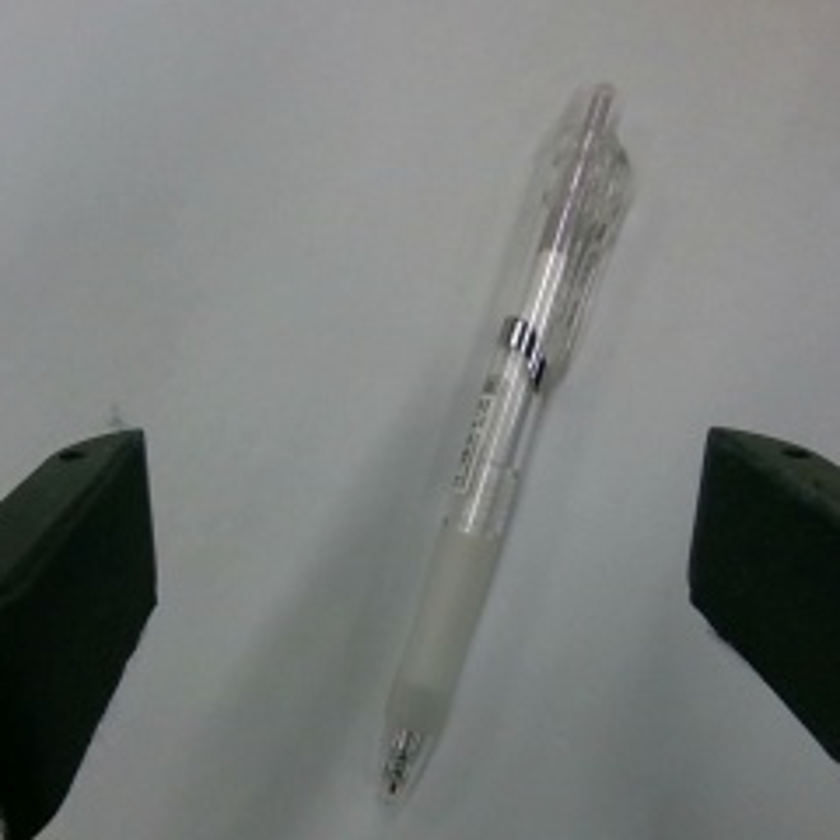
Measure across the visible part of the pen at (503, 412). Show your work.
Physical span ~ 14.4 cm
Edges: (385, 750), (615, 97)
Span in pixels = sqrt((615 - 385)**2 + (750 - 97)**2) = 692 px
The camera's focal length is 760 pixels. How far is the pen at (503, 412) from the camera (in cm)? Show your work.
Depth = focal length * physical span / span in pixels = 760 * 14.4 / 692 = 15.8 cm
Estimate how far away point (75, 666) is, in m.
0.08
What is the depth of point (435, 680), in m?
0.15
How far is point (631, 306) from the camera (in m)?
0.16
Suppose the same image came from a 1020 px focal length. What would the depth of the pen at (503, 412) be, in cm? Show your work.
Depth = focal length * physical span / span in pixels = 1020 * 14.4 / 692 = 21.2 cm
